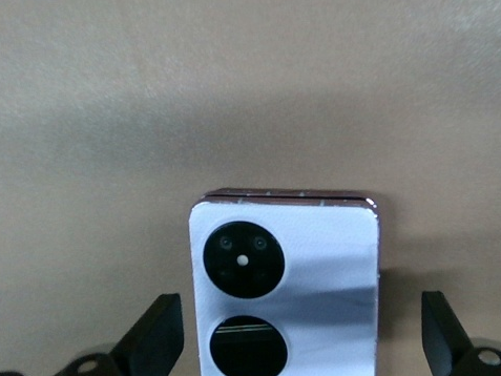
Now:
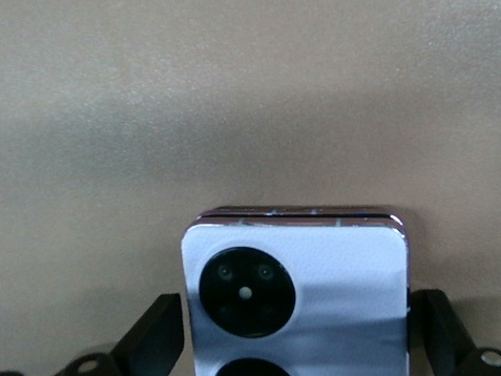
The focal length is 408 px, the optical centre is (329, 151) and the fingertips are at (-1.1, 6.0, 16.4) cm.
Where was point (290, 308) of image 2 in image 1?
[280, 274]
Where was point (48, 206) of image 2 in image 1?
[69, 184]
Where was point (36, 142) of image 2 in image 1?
[60, 128]
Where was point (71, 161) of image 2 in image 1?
[92, 145]
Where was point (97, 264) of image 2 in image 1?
[110, 236]
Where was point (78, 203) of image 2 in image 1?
[96, 182]
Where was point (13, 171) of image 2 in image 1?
[38, 153]
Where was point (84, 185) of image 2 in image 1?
[102, 167]
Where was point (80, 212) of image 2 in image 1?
[97, 190]
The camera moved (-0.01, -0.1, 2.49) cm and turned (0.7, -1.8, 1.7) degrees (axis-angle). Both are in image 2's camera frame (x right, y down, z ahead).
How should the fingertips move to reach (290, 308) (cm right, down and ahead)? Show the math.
Same point in image 1: (280, 274)
Lens distortion: small
Corrected for the turn = (280, 274) rotated by (-0.7, 1.8, -1.7) degrees = (297, 280)
Disparity in y = 280 − 308 = -28 px
Pixels from centre = 280 − 151 = 129 px
Depth = (focal length × move down − pixels from centre × move ahead) / disparity = (408 × (-0.1) − 129 × 2.49) / (-28) = (-40.8 − 321.21) / (-28) = -362.01 / (-28) = 12.9 cm
Right of the camera = (x − centre x) × depth / focal length = (290 − 329) × 12.9 / 408 = -1.2 cm
Down from the camera = (y − centre y) × depth / focal length = (308 − 151) × 12.9 / 408 = 5.0 cm
From the fingertips = (right, down, depth) − fingertips = (-1.2, 5.0, 12.9) − (-1.1, 6.0, 16.4) = (-0.1, -1.0, -3.5) cm
Is that point where the fingertips would close? maybe
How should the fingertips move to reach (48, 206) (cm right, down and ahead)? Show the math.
Same point in image 1: (69, 184)
Lens distortion: small
Corrected for the turn = (69, 184) rotated by (-0.7, 1.8, -1.7) degrees = (88, 196)
Disparity in x = 88 − 48 = 40 px
Pixels from centre = 88 − 329 = -241 px
Depth = (focal length × move right − pixels from centre × move ahead) / disparity = (408 × (-0.01) − (-241) × 2.49) / 40 = (-4.08 − (-600.09)) / 40 = 596.01 / 40 = 14.9 cm
Right of the camera = (x − centre x) × depth / focal length = (48 − 329) × 14.9 / 408 = -10.3 cm
Down from the camera = (y − centre y) × depth / focal length = (206 − 151) × 14.9 / 408 = 2.0 cm
From the fingertips = (right, down, depth) − fingertips = (-10.3, 2.0, 14.9) − (-1.1, 6.0, 16.4) = (-9.2, -4.0, -1.5) cm
Is that point where the fingertips would close? no
